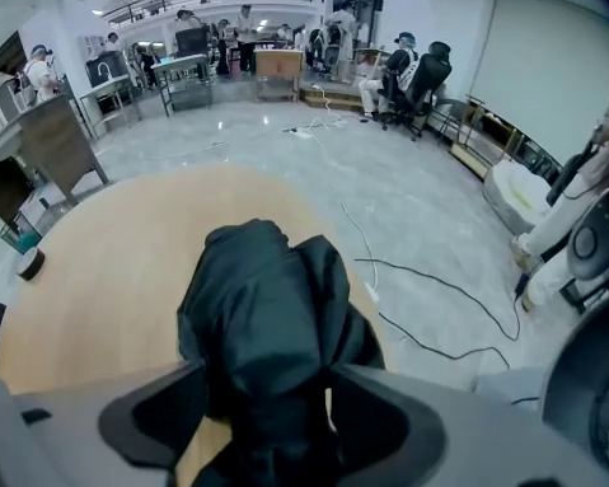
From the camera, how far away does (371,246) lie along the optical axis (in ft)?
2.80

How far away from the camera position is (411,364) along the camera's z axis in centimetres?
53.7

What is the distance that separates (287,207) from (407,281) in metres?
0.70

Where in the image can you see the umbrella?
[266,328]

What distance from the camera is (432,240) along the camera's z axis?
0.95 m

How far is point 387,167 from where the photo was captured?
142.2 cm

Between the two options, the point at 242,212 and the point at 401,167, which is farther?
the point at 401,167

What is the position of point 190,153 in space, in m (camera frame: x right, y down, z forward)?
(-0.853, -0.737, 1.284)

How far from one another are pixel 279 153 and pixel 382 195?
0.75 meters

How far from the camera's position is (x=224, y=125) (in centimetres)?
171.3

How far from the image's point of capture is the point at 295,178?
3.712ft

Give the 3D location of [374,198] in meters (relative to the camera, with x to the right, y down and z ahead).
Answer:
(0.401, -0.257, 1.101)

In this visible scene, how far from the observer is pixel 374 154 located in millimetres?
1540

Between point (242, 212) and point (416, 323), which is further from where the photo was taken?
point (416, 323)

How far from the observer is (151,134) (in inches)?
64.21

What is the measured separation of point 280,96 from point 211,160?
212.5cm

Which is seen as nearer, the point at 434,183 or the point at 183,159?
the point at 183,159

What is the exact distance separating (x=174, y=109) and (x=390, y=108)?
299.4 cm
